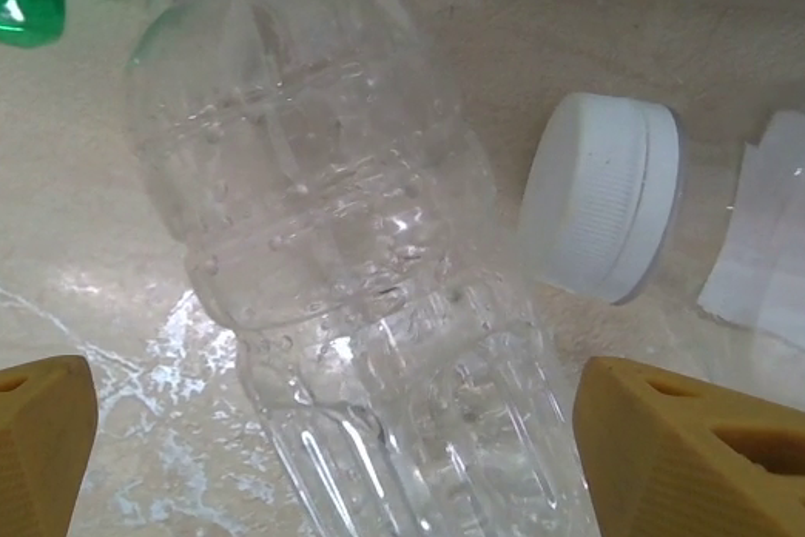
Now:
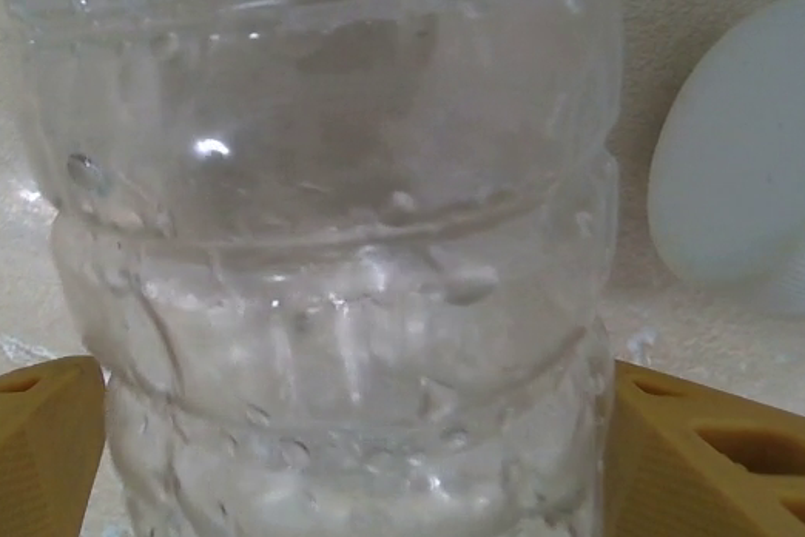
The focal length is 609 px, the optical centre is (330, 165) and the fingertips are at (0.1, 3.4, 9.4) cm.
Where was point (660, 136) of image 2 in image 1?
[524, 183]
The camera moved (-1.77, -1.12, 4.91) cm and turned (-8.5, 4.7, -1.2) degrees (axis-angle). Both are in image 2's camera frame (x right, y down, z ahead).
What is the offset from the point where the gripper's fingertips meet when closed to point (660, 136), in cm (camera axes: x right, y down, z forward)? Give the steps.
Same point in image 1: (524, 183)
Lens distortion: small
Without the rotation = (524, 183) rotated by (8.5, -4.7, 1.2) degrees = (472, 96)
Parallax in x = 472 - 660 = -188 px
Pixels from centre = 472 - 330 = 142 px
Depth = (focal length * move right - pixels from centre * move ahead) / parallax = (609 * (-1.77) - 142 * 4.91) / (-188) = (-1077.93 - 697.22) / (-188) = -1775.15 / (-188) = 9.4 cm
Right of the camera = (x - centre x) * depth / focal length = (660 - 330) * 9.4 / 609 = 5.1 cm
Down from the camera = (y - centre y) * depth / focal length = (136 - 165) * 9.4 / 609 = -0.4 cm
From the fingertips = (right, down, depth) - fingertips = (5.1, -0.4, 9.4) - (0.1, 3.4, 9.4) = (5.0, -3.8, 0.0) cm
Would closing now pinch that exact spot? no
